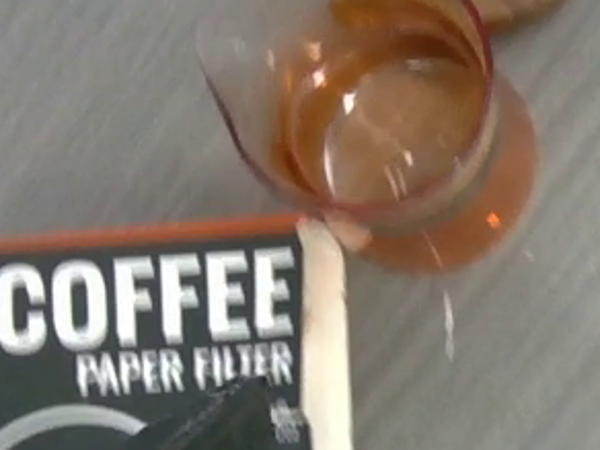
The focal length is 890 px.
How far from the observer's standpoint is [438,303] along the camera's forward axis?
35.0 cm

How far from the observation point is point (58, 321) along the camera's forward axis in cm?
33.1

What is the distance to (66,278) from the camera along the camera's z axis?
0.333 m

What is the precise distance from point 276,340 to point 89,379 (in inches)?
2.67

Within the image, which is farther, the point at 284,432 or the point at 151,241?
the point at 151,241

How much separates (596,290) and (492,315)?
4.3 centimetres

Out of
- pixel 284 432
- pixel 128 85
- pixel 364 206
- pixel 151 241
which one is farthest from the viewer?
pixel 128 85

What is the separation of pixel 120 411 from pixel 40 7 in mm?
183

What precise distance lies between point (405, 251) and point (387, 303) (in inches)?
1.30

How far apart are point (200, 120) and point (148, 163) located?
2.8 centimetres

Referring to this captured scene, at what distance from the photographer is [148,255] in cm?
32.6

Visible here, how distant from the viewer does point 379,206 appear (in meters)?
0.250

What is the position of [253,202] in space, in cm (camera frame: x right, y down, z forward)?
(-1.7, -0.9, 37.5)

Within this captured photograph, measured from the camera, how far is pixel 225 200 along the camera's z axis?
14.91 inches

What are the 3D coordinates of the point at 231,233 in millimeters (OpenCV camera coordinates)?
(-22, 3, 319)

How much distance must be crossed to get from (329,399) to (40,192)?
0.149 meters

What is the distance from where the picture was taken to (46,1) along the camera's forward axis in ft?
1.340

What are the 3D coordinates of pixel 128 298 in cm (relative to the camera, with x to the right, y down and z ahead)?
(-5.7, 2.6, 32.5)

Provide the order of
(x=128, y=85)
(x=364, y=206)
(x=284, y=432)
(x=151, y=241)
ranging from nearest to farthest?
1. (x=364, y=206)
2. (x=284, y=432)
3. (x=151, y=241)
4. (x=128, y=85)

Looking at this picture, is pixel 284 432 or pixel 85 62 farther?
pixel 85 62

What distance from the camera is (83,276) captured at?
33.1 centimetres

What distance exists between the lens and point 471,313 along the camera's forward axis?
346mm

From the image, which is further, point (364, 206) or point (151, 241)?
point (151, 241)
